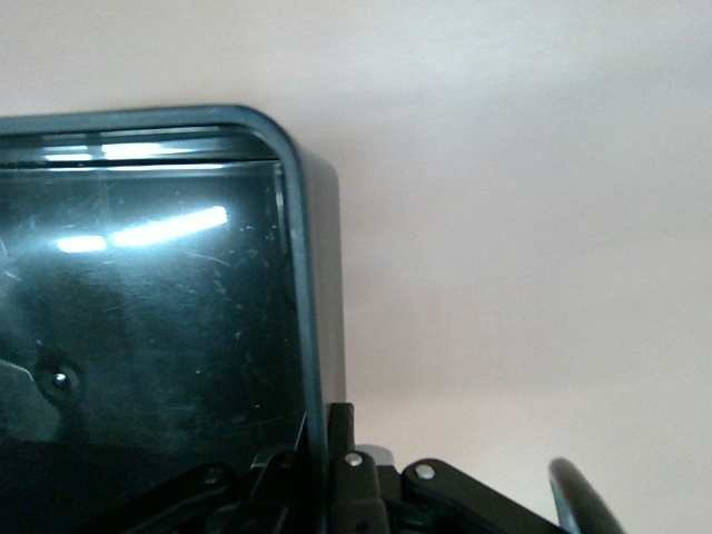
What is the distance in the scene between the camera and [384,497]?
10.7 centimetres

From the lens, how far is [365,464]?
0.380 ft

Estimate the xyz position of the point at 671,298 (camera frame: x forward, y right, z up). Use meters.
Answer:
(0.362, 0.265, -0.025)

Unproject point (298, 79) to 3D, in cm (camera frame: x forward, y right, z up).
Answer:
(29.9, -4.2, 13.2)

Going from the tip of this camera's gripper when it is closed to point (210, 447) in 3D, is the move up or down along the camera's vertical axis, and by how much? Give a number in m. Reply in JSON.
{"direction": "down", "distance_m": 0.045}

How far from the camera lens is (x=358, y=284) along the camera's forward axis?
351mm

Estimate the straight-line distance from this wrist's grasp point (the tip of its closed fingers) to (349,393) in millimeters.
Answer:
229

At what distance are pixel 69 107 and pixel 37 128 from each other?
140 millimetres

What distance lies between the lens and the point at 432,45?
0.293 meters

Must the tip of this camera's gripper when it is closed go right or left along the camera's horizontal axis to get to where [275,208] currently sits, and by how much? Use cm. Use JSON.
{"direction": "left", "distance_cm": 2.9}

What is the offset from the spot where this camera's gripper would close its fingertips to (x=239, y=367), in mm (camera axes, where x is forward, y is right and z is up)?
(76, -56, 5)

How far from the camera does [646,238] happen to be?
343 millimetres

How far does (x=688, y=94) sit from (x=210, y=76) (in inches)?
13.38

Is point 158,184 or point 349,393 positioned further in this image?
point 349,393

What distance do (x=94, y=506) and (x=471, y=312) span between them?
0.297 meters

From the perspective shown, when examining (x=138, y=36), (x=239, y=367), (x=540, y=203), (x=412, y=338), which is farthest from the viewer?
(x=412, y=338)

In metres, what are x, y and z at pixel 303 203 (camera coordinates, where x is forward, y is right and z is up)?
(0.119, -0.015, 0.018)

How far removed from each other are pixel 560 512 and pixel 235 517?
0.915 ft

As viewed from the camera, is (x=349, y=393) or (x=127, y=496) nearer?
(x=127, y=496)

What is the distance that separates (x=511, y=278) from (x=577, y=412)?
6.15 inches

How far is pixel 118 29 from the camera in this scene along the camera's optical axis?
0.938 ft

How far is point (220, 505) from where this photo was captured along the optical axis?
0.105m

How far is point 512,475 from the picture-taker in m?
0.424

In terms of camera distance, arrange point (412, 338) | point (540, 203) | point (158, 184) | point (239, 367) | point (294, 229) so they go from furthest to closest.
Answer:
point (412, 338) → point (540, 203) → point (239, 367) → point (158, 184) → point (294, 229)

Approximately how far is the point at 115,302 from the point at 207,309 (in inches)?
2.10

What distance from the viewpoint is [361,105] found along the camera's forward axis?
1.002 feet
